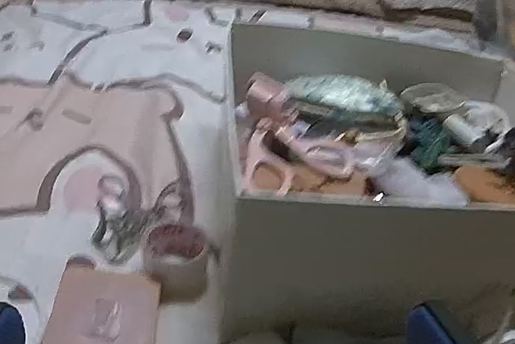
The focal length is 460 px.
Operator: Which direction must the tape roll at [172, 250] be moved, horizontally, to be centred in the photograph? Format: JSON
Robot: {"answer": "right"}
Operator: Is the width of the tape roll at [172, 250] smaller than 2 in? Format: JSON
Robot: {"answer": true}
